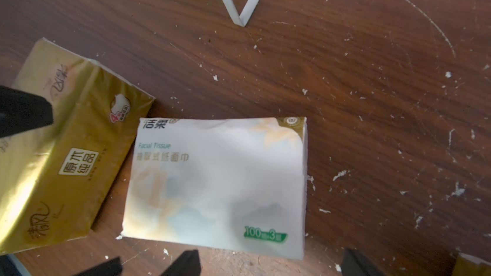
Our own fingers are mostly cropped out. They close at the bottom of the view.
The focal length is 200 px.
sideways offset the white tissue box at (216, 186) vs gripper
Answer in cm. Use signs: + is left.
3.7

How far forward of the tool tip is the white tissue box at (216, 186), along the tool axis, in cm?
5.0

